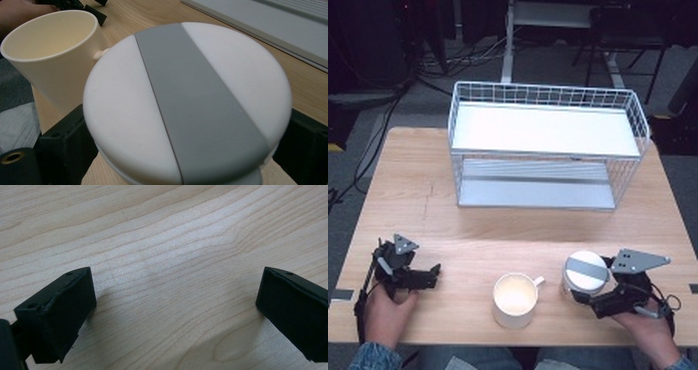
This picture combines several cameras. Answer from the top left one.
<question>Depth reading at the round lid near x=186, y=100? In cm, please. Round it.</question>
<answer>6 centimeters</answer>
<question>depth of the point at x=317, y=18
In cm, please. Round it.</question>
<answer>26 centimeters</answer>
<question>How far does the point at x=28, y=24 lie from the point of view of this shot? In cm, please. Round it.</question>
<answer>16 centimeters</answer>
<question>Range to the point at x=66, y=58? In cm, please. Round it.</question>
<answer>12 centimeters</answer>
